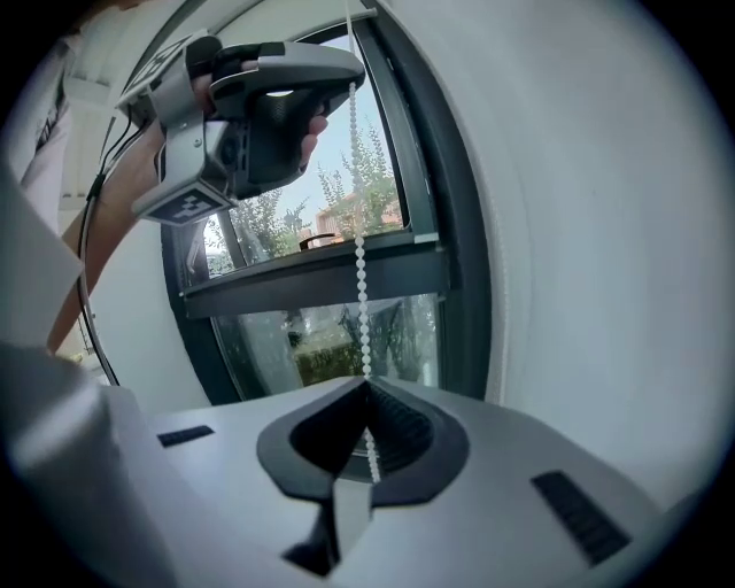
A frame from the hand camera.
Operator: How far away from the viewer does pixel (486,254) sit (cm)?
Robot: 17.4 centimetres
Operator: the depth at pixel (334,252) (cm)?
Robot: 25.2 centimetres
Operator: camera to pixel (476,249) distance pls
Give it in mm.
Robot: 175 millimetres
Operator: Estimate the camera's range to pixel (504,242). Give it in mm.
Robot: 139 millimetres
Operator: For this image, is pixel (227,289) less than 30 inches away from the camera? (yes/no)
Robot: Yes
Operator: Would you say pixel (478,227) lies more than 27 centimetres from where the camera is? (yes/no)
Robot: No
